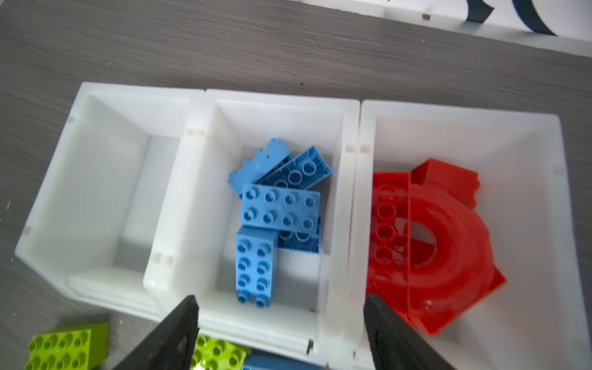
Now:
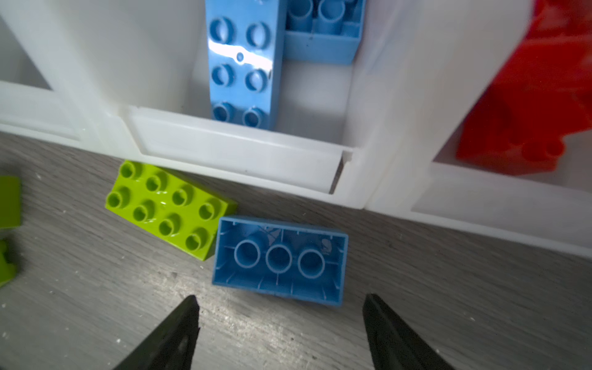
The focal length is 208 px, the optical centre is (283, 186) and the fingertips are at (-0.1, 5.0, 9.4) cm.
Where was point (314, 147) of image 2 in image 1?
[294, 335]
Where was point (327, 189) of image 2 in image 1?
[305, 352]
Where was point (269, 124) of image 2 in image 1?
[270, 301]
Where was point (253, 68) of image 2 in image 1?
[260, 277]
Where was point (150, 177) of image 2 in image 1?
[200, 337]
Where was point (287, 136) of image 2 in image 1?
[280, 328]
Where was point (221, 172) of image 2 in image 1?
[243, 340]
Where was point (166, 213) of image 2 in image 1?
[208, 359]
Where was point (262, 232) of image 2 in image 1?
out of view
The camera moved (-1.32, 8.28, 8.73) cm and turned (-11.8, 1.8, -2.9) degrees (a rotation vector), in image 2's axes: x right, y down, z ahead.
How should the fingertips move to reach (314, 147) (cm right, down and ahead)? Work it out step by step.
In image 1: (294, 335)
Lens distortion: small, but non-square pixels can throw off triangulation
Estimated depth ≈ 8.0 cm
Right of the camera = (x − centre x) × depth / focal length = (314 − 283) × 8.0 / 208 = 1.2 cm
Down from the camera = (y − centre y) × depth / focal length = (147 − 186) × 8.0 / 208 = -1.5 cm
From the fingertips = (right, down, depth) − fingertips = (1.2, -1.5, 8.0) − (-0.1, 5.0, 9.4) = (1.3, -6.5, -1.4) cm
Would the fingertips close on that exact spot? no
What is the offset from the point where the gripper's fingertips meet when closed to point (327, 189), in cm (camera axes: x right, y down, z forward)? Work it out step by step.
In image 1: (305, 352)
Lens distortion: small, but non-square pixels can throw off triangulation
Estimated depth ≈ 8.9 cm
Right of the camera = (x − centre x) × depth / focal length = (327 − 283) × 8.9 / 208 = 1.9 cm
Down from the camera = (y − centre y) × depth / focal length = (189 − 186) × 8.9 / 208 = 0.1 cm
From the fingertips = (right, down, depth) − fingertips = (1.9, 0.1, 8.9) − (-0.1, 5.0, 9.4) = (2.0, -4.9, -0.5) cm
Would the fingertips close on that exact spot? no
